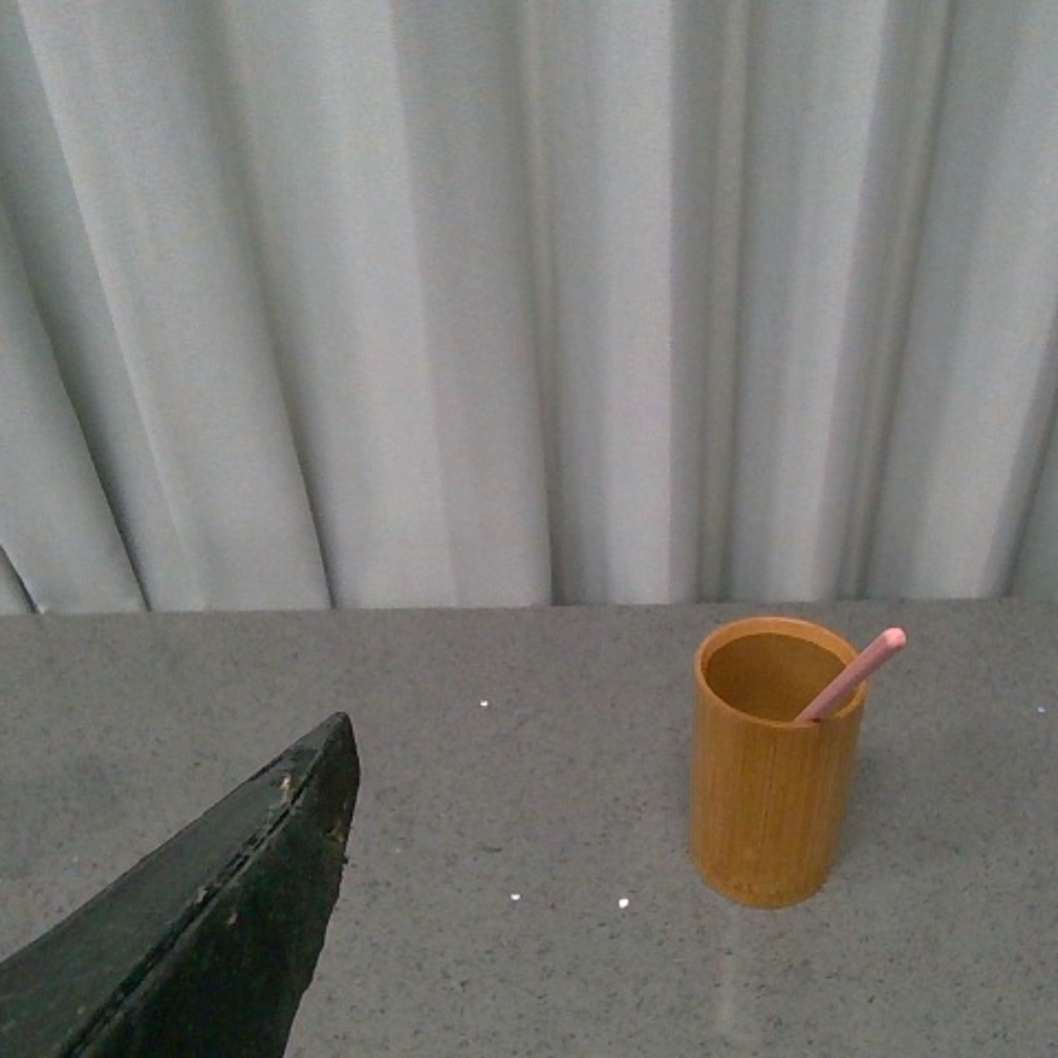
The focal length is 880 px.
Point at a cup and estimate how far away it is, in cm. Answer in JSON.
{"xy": [770, 776], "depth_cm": 39.9}
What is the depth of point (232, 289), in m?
0.55
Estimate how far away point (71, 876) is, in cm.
46.7
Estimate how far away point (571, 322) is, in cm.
60.2
